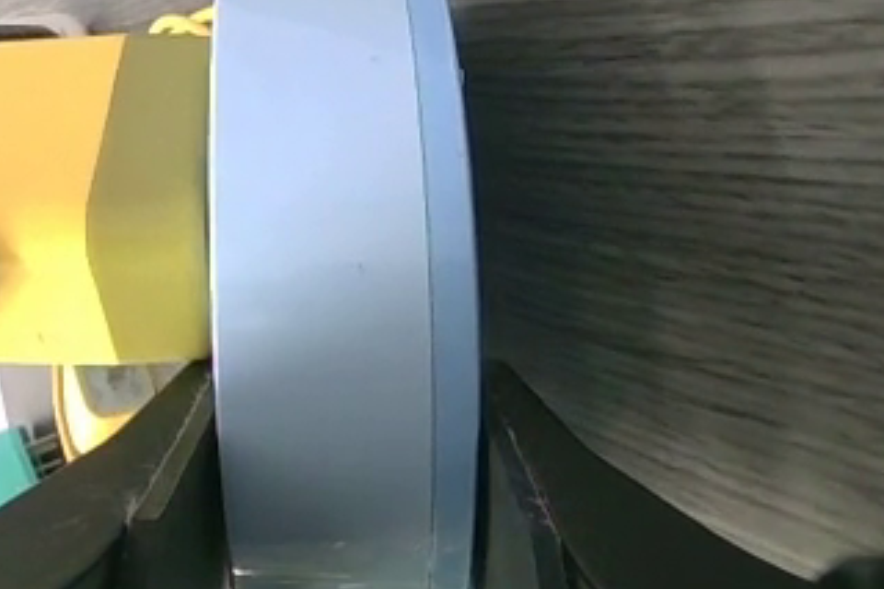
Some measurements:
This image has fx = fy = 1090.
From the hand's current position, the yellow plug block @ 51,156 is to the left.
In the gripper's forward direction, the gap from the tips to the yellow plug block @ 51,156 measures 0.8cm.
